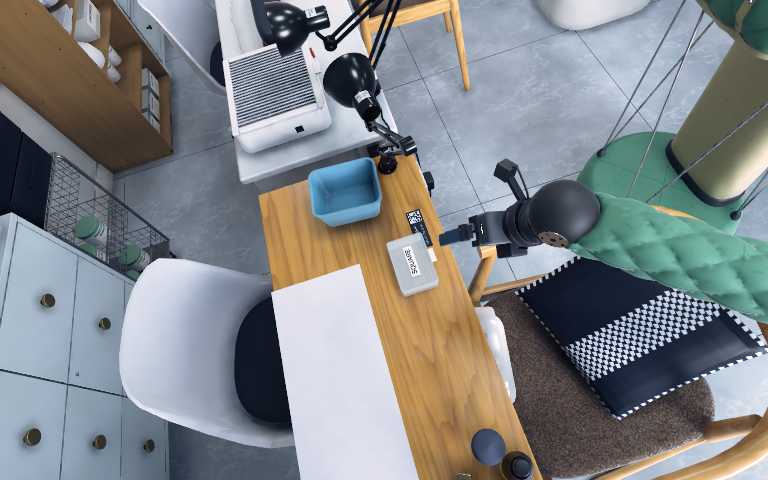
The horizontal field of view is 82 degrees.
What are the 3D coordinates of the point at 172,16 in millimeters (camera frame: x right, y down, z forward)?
(-825, -872, 1719)

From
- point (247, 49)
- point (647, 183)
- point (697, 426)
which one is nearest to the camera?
point (697, 426)

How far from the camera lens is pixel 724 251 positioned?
0.49 meters

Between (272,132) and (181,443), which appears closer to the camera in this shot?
(272,132)

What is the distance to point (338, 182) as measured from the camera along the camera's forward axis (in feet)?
3.44

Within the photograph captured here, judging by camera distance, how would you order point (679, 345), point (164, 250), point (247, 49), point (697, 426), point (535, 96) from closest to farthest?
point (679, 345)
point (697, 426)
point (247, 49)
point (164, 250)
point (535, 96)

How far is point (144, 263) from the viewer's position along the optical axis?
1.84 m

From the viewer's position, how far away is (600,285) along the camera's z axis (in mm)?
910

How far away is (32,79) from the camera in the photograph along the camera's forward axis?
1756mm

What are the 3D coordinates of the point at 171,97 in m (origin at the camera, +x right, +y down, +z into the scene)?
(-1.196, -0.802, 2.481)

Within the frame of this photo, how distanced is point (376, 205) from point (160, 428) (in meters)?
1.08

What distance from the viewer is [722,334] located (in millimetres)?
823

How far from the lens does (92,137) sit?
2.06 m

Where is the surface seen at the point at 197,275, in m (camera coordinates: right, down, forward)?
(-0.473, 0.090, 1.118)

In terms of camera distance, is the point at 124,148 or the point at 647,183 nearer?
the point at 647,183

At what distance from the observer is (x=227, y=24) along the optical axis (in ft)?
4.88

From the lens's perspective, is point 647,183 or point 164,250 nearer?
point 647,183

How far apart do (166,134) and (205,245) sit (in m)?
0.72

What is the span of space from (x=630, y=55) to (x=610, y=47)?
101mm

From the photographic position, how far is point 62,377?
1.11 meters

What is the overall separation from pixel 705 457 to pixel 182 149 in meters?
2.49

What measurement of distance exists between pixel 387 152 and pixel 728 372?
134.1 cm

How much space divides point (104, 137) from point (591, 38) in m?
2.40
